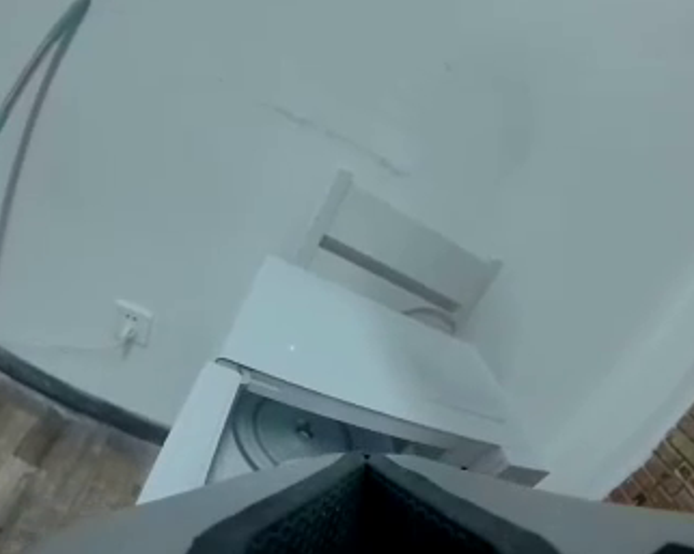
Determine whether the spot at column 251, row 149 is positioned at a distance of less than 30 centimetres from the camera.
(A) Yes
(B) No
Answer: (B)
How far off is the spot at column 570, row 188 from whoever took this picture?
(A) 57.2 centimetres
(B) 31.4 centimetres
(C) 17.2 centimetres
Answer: (A)
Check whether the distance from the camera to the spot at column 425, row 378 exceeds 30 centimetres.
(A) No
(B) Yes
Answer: (B)
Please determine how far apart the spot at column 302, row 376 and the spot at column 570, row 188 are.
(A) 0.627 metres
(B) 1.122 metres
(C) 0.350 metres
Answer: (A)
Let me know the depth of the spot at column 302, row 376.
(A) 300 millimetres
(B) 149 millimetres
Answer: (A)
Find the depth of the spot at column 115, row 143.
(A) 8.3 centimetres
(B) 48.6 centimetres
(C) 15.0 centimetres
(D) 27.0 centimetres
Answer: (B)
